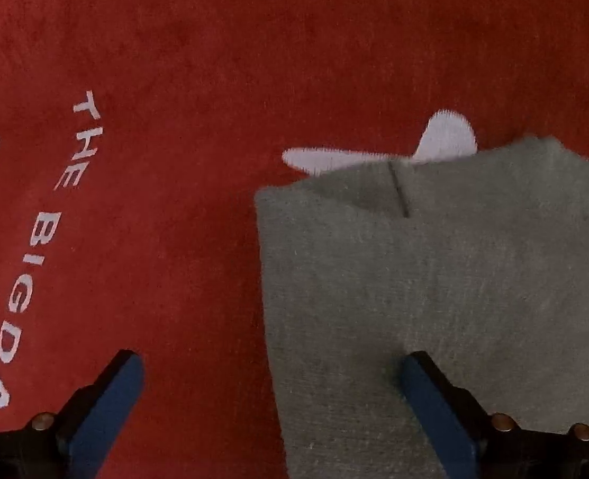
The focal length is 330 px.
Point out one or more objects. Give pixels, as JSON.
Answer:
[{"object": "grey garment", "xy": [453, 312]}]

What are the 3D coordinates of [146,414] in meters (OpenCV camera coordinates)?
(-0.082, 0.098, 0.151)

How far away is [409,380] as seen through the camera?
0.106 metres

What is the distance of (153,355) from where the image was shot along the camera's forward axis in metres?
0.166

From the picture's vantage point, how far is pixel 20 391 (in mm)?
159

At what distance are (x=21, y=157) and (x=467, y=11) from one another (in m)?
0.421

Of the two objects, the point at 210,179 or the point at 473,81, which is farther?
the point at 210,179

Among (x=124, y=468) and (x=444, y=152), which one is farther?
(x=444, y=152)

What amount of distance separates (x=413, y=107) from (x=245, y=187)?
12.1cm

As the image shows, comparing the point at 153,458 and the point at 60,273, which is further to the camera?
the point at 60,273

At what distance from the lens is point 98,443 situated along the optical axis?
0.223ft

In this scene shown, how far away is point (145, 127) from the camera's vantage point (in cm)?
23.4

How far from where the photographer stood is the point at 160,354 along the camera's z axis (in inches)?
6.57

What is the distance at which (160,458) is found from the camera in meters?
0.138

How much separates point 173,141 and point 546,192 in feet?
0.887

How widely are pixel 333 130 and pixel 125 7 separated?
0.160 m

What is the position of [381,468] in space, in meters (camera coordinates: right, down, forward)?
(0.035, 0.086, 0.099)

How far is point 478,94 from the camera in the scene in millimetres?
162
